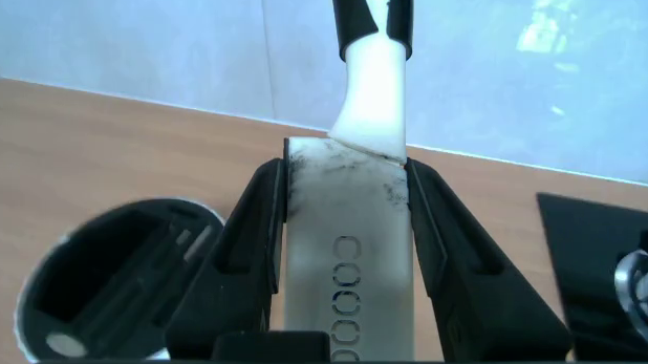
### Hey, which is nearer the camera, pixel (282, 94) or the utensil at (373, 90)?
the utensil at (373, 90)

### From this vantage point, how far off is pixel (30, 131)?
80.4 centimeters

### between pixel (530, 77) and pixel (202, 113) which is further from camera
pixel (202, 113)

### Which is the closer of the two, pixel (33, 114) or pixel (609, 12)?
pixel (609, 12)

### So how far away from us is pixel (515, 95) in this picture?
58.0 centimeters

### How far is the utensil at (373, 90) located from pixel (530, 77)?
54.5 centimeters

